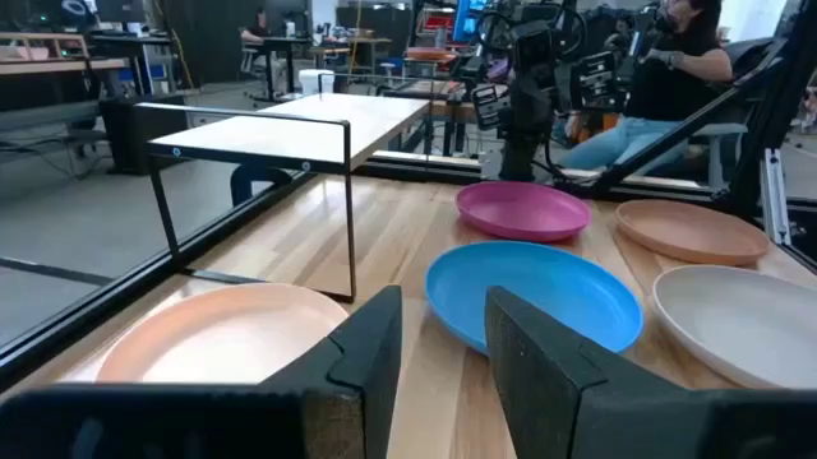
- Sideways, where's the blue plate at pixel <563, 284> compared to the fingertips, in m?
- right: 0.150 m
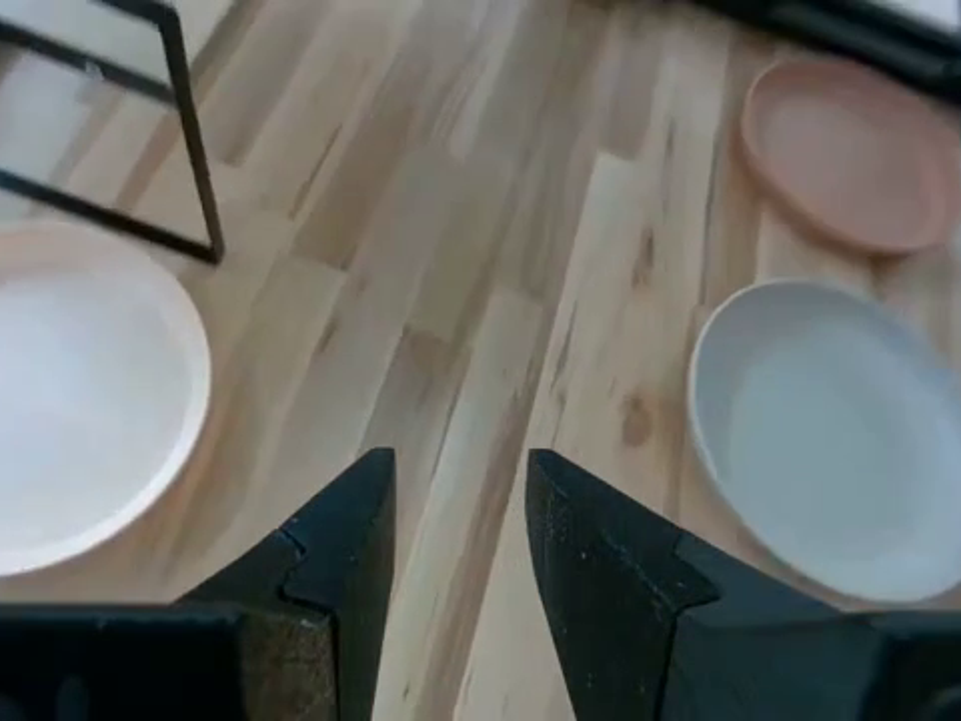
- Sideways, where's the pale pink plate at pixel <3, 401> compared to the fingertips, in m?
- left: 0.222 m
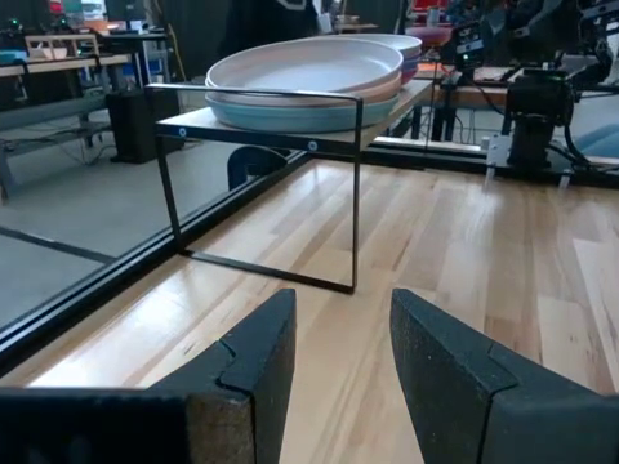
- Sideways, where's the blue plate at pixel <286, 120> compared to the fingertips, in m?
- left: 0.030 m
